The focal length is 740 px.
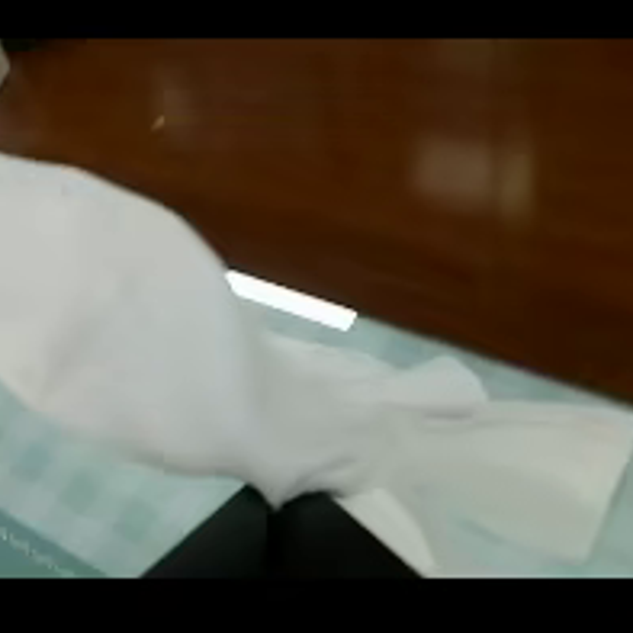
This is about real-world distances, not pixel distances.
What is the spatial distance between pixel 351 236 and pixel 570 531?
0.443 m

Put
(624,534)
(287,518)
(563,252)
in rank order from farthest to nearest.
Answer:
(563,252), (624,534), (287,518)

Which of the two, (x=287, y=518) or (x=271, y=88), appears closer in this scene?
(x=287, y=518)

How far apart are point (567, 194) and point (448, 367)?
0.293 m

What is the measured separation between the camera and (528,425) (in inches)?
28.35

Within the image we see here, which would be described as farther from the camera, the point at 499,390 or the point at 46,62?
the point at 46,62

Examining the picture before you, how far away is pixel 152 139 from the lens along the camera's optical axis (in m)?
1.146

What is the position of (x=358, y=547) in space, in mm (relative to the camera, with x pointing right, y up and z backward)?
(8, -45, -142)

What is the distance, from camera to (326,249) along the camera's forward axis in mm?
930

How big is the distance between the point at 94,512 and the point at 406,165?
592 mm

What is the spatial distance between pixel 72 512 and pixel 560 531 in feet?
1.588

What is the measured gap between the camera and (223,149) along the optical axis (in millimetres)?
1097

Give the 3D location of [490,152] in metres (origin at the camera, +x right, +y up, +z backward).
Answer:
(0.224, 0.212, -0.985)

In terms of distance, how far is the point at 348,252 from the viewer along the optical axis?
921mm

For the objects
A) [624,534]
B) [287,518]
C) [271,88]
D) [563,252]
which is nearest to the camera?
[287,518]

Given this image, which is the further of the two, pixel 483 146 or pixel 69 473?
pixel 483 146

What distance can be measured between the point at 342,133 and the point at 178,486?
22.42 inches

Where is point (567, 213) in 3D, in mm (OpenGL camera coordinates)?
(293, 120, -893)

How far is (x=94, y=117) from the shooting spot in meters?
1.216

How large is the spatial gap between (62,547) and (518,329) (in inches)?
20.90

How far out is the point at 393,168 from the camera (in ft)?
3.287

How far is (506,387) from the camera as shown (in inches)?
29.91

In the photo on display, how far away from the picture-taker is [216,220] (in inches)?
39.43
